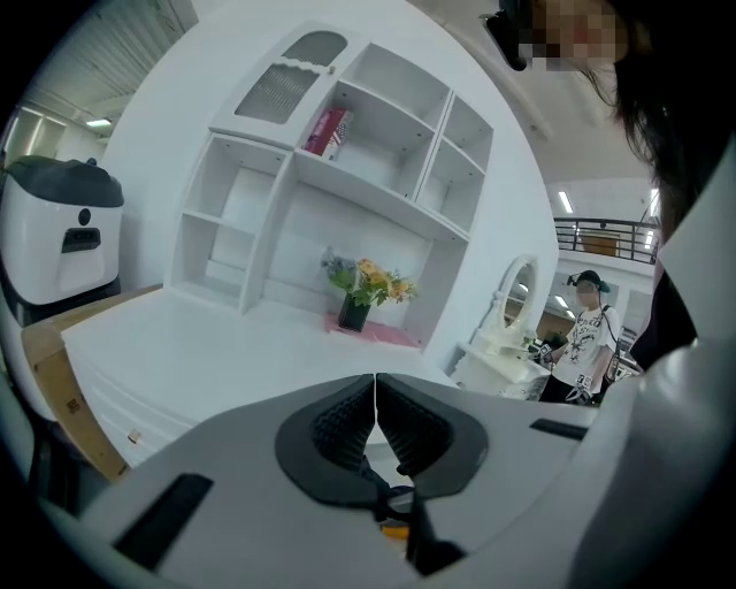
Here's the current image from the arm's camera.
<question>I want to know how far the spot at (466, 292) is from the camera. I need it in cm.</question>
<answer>Around 102.5 cm</answer>
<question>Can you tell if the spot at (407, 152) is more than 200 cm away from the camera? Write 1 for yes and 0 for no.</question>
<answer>0</answer>
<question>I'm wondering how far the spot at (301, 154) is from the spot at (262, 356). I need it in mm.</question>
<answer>Around 542 mm</answer>
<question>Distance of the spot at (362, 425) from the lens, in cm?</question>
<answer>Around 9.0 cm</answer>
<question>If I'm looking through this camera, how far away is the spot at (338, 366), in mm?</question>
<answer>Around 428 mm</answer>
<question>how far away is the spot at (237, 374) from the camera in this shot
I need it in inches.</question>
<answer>Around 10.2 in</answer>
